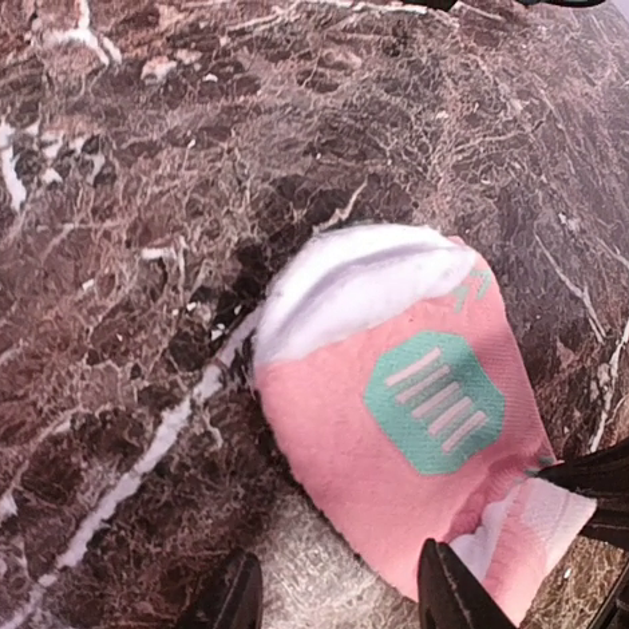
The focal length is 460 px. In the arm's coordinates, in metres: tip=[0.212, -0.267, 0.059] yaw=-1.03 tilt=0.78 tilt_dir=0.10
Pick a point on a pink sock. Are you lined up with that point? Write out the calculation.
Pink sock: at (392, 384)
Spot straight below the gripper: (274, 527)
Error right in the image ≈ 0.033 m
Error up in the image ≈ 0.045 m
Image right, in the arm's axes = (cos(yaw), sin(yaw)) = (cos(-1.03), sin(-1.03)) = (0.515, -0.857)
Image up, in the arm's axes = (-sin(yaw), cos(yaw)) = (0.857, 0.515)
Move = error right · image right + error up · image up = 0.033 · (0.515, -0.857) + 0.045 · (0.857, 0.515) = (0.056, -0.005) m
Target = tip + move = (0.212, -0.267) + (0.056, -0.005) = (0.268, -0.272) m
Length of the move = √(0.056² + (-0.005)²) = 0.056 m
Lined up (within 0.02 m)? 0.056 ≥ 0.02, so no
